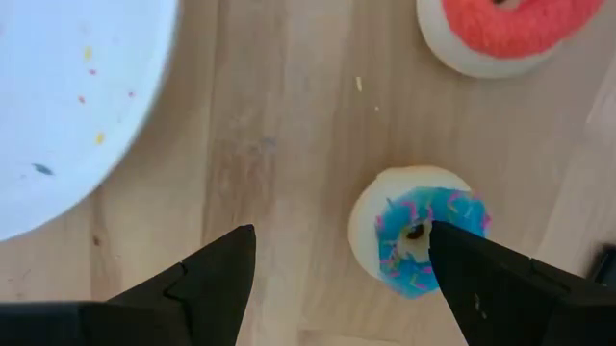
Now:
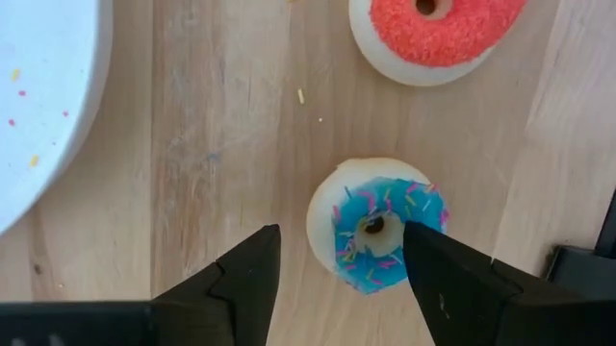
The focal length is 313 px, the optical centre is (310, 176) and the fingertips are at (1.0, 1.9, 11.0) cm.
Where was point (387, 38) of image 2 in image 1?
[458, 27]
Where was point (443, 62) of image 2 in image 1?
[513, 54]
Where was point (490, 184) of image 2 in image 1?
[540, 186]
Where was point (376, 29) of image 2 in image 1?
[447, 17]
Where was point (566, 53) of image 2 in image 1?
out of view
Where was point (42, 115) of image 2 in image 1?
[111, 94]
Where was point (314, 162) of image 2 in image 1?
[367, 153]
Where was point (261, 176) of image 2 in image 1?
[314, 161]
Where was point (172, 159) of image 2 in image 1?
[229, 140]
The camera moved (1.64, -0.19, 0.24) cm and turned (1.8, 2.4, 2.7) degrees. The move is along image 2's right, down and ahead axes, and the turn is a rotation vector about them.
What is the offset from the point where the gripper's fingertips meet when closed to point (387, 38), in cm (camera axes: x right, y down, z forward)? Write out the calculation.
Same point in image 1: (458, 27)
Lens distortion: small
Corrected for the turn = (458, 27) rotated by (-1.8, -2.4, -2.7) degrees = (434, 35)
Parallax in x = 434 - 387 = 47 px
Pixels from centre = 434 - 310 = 124 px
Depth = (focal length * move right - pixels from centre * move ahead) / parallax = (313 * 1.64 - 124 * 0.24) / 47 = (513.32 - 29.76) / 47 = 483.56 / 47 = 10.3 cm
Right of the camera = (x - centre x) * depth / focal length = (387 - 310) * 10.3 / 313 = 2.5 cm
Down from the camera = (y - centre y) * depth / focal length = (38 - 176) * 10.3 / 313 = -4.5 cm
Offset = (right, down, depth) - fingertips = (2.5, -4.5, 10.3) - (1.0, 1.9, 11.0) = (1.5, -6.4, -0.7) cm
Between the fingers? no
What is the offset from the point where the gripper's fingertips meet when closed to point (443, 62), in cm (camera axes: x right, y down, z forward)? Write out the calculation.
Same point in image 1: (513, 54)
Lens distortion: small
Corrected for the turn = (513, 54) rotated by (-1.8, -2.4, -2.7) degrees = (487, 59)
Parallax in x = 487 - 443 = 44 px
Pixels from centre = 487 - 310 = 177 px
Depth = (focal length * move right - pixels from centre * move ahead) / parallax = (313 * 1.64 - 177 * 0.24) / 44 = (513.32 - 42.48) / 44 = 470.84 / 44 = 10.7 cm
Right of the camera = (x - centre x) * depth / focal length = (443 - 310) * 10.7 / 313 = 4.5 cm
Down from the camera = (y - centre y) * depth / focal length = (62 - 176) * 10.7 / 313 = -3.9 cm
Offset = (right, down, depth) - fingertips = (4.5, -3.9, 10.7) - (1.0, 1.9, 11.0) = (3.5, -5.8, -0.3) cm
Between the fingers? no
